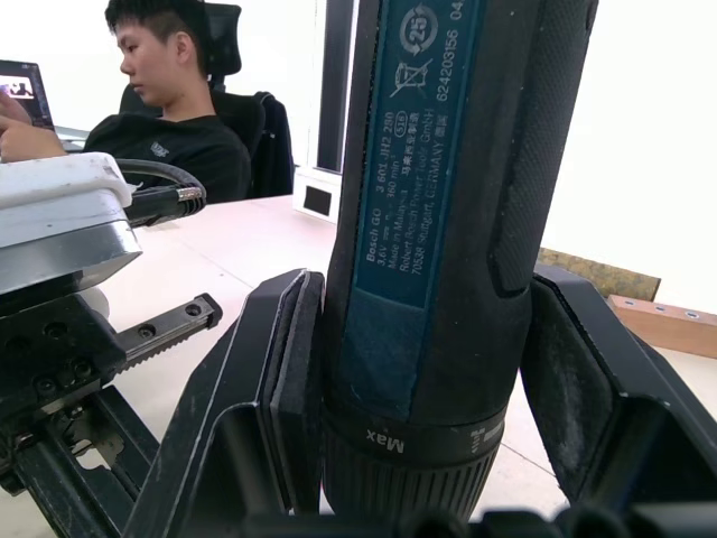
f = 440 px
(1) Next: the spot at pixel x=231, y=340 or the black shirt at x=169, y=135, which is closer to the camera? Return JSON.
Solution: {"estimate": "spot at pixel x=231, y=340"}
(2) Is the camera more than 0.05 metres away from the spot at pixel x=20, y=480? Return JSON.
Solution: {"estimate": true}
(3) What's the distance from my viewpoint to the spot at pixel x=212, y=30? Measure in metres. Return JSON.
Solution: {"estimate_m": 0.912}
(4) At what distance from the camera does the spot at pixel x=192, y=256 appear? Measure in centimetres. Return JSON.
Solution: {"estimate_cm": 51.5}
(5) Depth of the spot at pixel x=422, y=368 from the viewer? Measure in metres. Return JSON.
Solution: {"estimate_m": 0.071}
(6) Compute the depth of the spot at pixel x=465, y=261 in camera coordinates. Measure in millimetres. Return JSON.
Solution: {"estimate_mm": 64}
